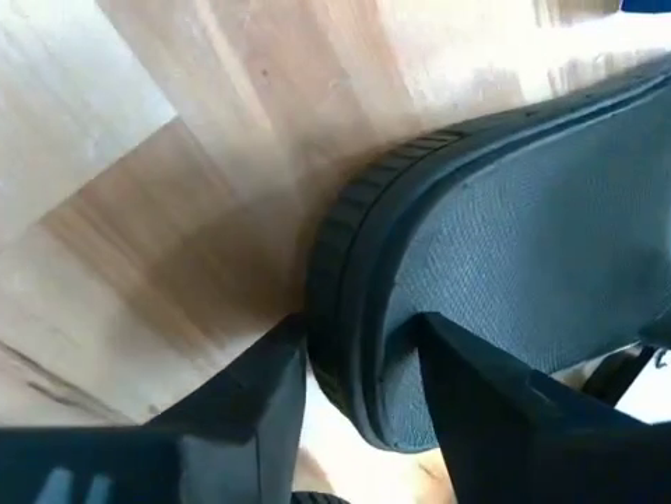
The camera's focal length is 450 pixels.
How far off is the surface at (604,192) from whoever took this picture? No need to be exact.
About 13 centimeters from the camera.
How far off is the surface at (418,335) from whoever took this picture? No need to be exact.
About 10 centimeters from the camera.
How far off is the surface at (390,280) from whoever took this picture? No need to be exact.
About 9 centimeters from the camera.
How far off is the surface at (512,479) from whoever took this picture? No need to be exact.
About 6 centimeters from the camera.
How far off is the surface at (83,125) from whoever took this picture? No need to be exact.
About 8 centimeters from the camera.
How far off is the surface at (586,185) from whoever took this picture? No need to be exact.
About 13 centimeters from the camera.
